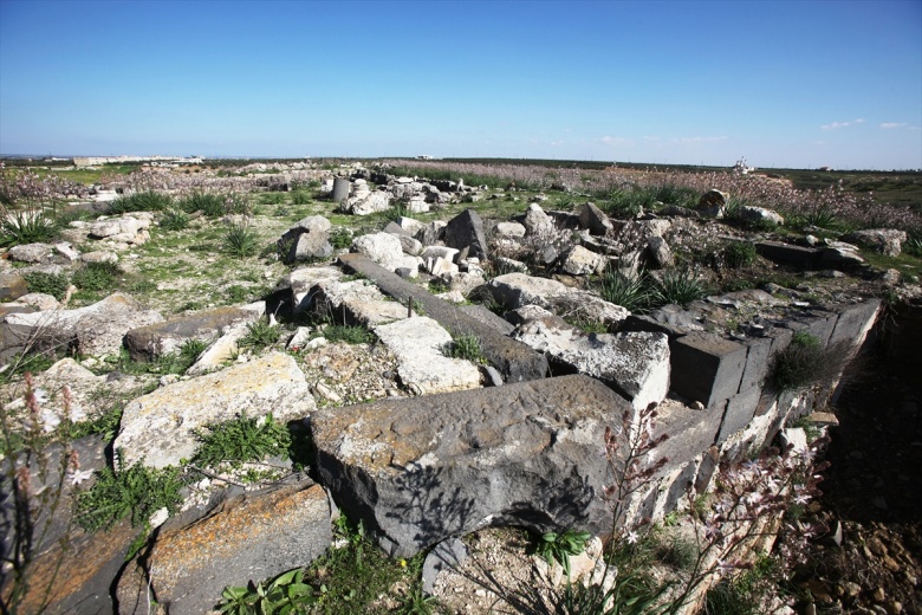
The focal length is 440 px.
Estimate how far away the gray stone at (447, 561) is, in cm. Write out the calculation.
Opposite edges: (421, 588), (466, 546)
Actual size ~ 31.7 cm
Apparent size = sqrt((466 - 421)**2 + (588 - 546)**2) = 62 px
Depth = focal length * actual size / apparent size = 440 * 31.7 / 62 = 225.0 cm
